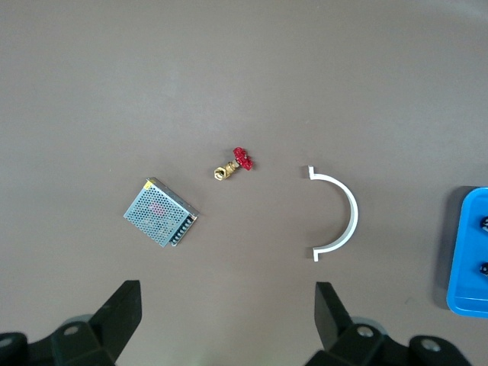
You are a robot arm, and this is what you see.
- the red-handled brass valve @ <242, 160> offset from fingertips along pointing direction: 42.0 cm
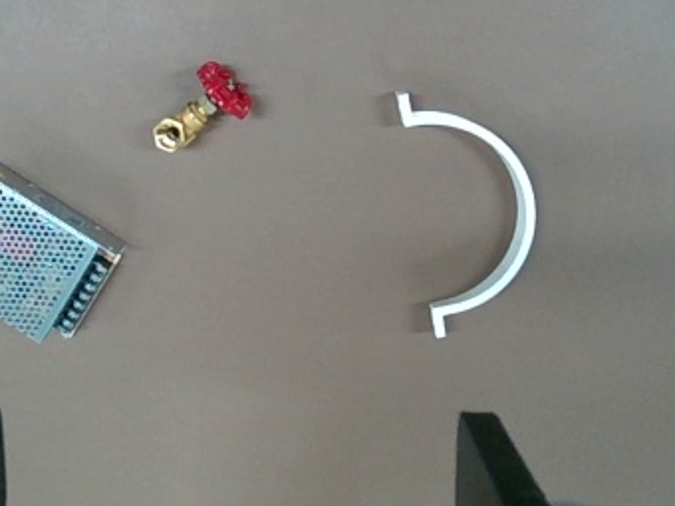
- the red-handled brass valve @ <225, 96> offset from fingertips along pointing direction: 42.0 cm
